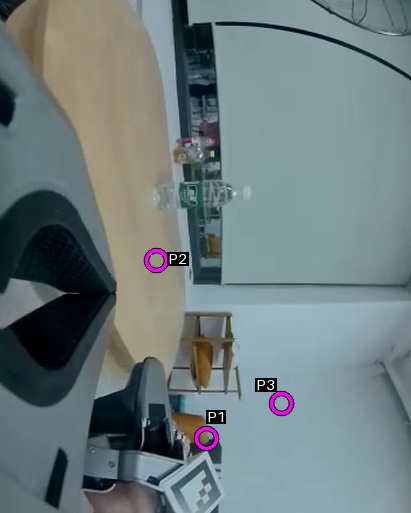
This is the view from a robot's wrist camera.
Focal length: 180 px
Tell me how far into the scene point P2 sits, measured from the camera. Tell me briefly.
Approximately 44.3 centimetres.
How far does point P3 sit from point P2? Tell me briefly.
Looks like 191.4 centimetres.
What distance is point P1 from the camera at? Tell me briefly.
Estimated at 90.6 centimetres.
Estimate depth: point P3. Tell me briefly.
Its depth is about 132.1 centimetres.
